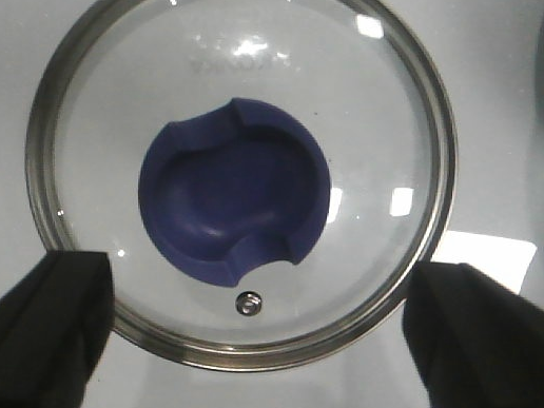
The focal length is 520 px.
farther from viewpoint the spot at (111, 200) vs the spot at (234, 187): spot at (111, 200)
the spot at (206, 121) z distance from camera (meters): 0.165
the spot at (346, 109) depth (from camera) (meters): 0.218
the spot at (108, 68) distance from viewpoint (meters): 0.215
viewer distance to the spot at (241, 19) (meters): 0.212
